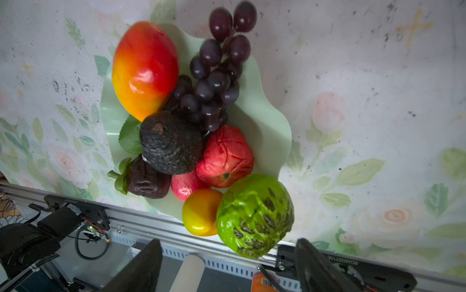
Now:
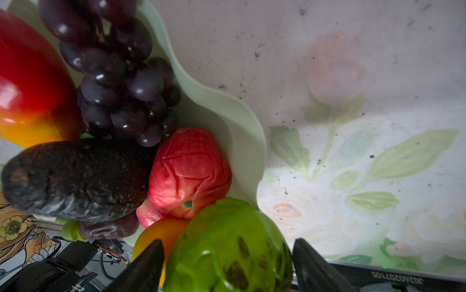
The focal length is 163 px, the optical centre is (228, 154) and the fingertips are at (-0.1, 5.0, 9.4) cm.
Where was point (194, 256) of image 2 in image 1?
[244, 195]
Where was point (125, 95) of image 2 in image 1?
[215, 97]
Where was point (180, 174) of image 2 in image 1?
[230, 152]
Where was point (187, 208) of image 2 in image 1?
[224, 179]
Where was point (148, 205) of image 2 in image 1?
[191, 174]
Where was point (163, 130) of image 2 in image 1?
[219, 123]
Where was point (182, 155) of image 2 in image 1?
[232, 141]
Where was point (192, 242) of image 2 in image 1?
[239, 191]
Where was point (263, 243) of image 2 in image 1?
[281, 192]
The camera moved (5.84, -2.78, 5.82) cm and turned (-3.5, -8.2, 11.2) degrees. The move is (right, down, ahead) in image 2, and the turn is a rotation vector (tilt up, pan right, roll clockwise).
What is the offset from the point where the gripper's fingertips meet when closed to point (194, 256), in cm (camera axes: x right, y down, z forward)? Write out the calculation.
Match in image 1: (244, 195)
Lens distortion: small
Corrected for the turn = (244, 195) rotated by (3.5, 8.2, -11.2) degrees = (274, 179)
Disparity in x = 274 - 194 = 80 px
Pixels from centre = 274 - 228 = 46 px
Depth = (focal length * move right - pixels from centre * move ahead) / disparity = (163 * 5.84 - 46 * 5.82) / 80 = (951.92 - 267.72) / 80 = 684.2 / 80 = 8.6 cm
Right of the camera ~ -1.8 cm
Down from the camera ~ 5.0 cm
Offset = (right, down, depth) - fingertips = (-1.8, 5.0, 8.6) - (-0.1, 5.0, 9.4) = (-1.7, 0.0, -0.8) cm
Between the fingers? yes
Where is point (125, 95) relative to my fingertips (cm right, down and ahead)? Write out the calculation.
Match in image 1: (215, 97)
Lens distortion: small
Corrected for the turn = (215, 97) rotated by (3.5, 8.2, -11.2) degrees = (226, 87)
Disparity in x = 226 - 125 = 101 px
Pixels from centre = 226 - 228 = -2 px
Depth = (focal length * move right - pixels from centre * move ahead) / disparity = (163 * 5.84 - (-2) * 5.82) / 101 = (951.92 - (-11.64)) / 101 = 963.56 / 101 = 9.5 cm
Right of the camera ~ -6.0 cm
Down from the camera ~ -3.2 cm
Offset = (right, down, depth) - fingertips = (-6.0, -3.2, 9.5) - (-0.1, 5.0, 9.4) = (-5.9, -8.2, 0.1) cm
Between the fingers? no
